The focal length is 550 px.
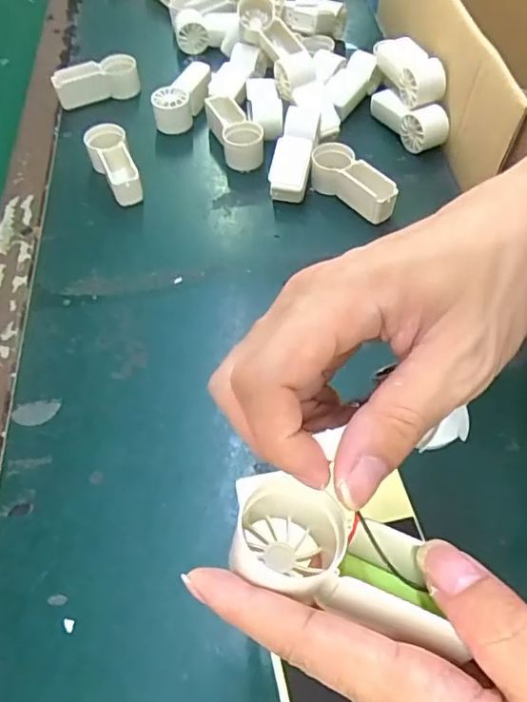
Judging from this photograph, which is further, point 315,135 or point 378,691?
point 315,135

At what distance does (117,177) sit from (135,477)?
0.313 meters

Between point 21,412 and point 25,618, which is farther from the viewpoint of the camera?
point 21,412

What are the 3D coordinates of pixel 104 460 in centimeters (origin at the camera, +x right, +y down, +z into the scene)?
(-10.9, 7.5, 37.7)

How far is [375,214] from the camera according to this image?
19.72 inches

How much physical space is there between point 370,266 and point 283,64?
45.9cm

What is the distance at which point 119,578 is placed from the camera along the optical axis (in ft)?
1.097

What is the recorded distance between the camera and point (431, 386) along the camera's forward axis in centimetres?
18.2

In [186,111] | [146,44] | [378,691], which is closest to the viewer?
[378,691]

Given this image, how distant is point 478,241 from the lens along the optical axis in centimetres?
19.4

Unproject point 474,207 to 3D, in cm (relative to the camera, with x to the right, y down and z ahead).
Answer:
(8.2, -5.5, 21.3)

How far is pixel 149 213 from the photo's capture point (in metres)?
0.527

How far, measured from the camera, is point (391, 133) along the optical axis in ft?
1.897

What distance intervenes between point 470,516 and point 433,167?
0.349 meters

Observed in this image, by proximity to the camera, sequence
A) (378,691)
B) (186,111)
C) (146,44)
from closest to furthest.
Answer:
(378,691)
(186,111)
(146,44)

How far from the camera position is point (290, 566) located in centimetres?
21.2

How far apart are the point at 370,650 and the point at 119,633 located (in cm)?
20.5

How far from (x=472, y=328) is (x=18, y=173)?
0.514m

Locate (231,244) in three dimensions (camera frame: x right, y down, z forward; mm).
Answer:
(-29, -95, 496)

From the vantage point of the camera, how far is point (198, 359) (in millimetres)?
423

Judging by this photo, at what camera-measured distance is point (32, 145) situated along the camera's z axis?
58.6cm

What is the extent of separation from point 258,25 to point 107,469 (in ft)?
1.728

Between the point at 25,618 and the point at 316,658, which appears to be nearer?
the point at 316,658
